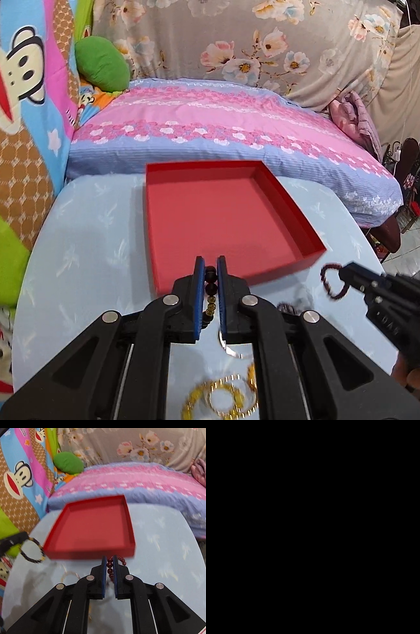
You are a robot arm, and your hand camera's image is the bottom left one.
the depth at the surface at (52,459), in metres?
Roughly 0.631 m.
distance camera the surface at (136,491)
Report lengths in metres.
Roughly 0.392 m.
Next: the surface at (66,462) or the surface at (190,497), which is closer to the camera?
The surface at (190,497).
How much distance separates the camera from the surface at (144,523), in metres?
Roughly 0.292 m.
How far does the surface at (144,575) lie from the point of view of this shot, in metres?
Roughly 0.185 m.
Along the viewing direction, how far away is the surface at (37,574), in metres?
Roughly 0.232 m.
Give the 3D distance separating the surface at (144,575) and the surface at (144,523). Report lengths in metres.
Roughly 0.168 m.
